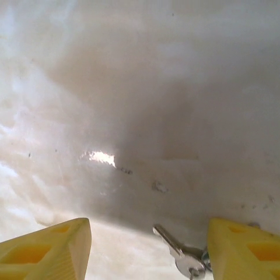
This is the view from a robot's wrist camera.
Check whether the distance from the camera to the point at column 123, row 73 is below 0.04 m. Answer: Nope.
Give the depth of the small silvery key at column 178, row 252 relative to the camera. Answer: Approximately 10.0 cm.
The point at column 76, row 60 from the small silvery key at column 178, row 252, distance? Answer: Approximately 9.2 cm.
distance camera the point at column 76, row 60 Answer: Approximately 9.4 cm.
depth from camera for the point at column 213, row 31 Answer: Approximately 7.5 cm.
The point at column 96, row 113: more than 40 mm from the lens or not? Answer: Yep.
